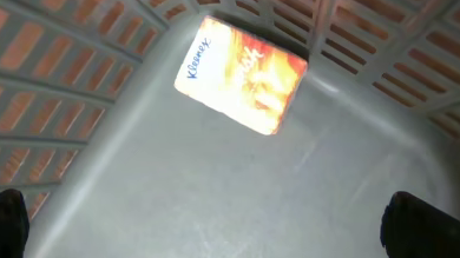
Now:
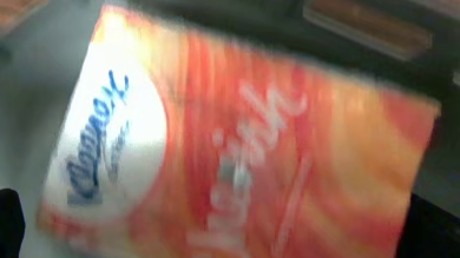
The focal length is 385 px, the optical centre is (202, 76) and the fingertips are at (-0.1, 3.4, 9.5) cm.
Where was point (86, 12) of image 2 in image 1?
[198, 16]
